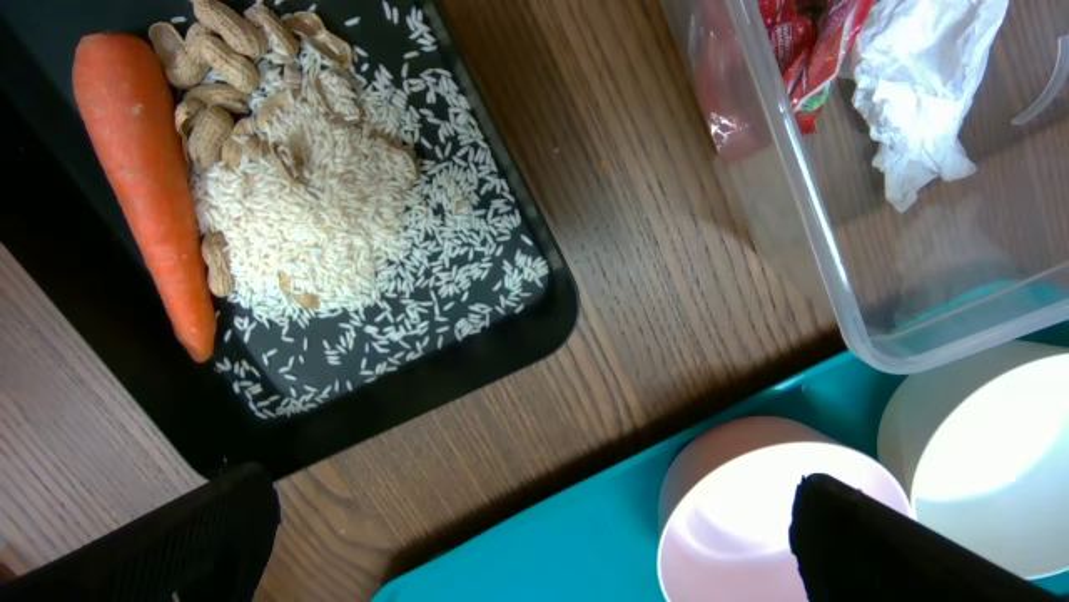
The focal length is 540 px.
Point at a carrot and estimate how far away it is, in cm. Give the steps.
Position in the image: (124, 99)
Endpoints: (98, 33), (214, 325)
Span in pixels = √((214 − 98)² + (325 − 33)²) = 314 px
Real span ≈ 12.0 cm
Distance from the camera = focal length × real span ÷ span in pixels = 540 × 12.0 ÷ 314 = 20.6 cm
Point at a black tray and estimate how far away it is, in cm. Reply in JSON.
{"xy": [64, 234], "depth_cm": 22.4}
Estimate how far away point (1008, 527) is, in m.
0.276
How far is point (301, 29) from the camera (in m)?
0.214
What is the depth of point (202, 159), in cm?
22.2
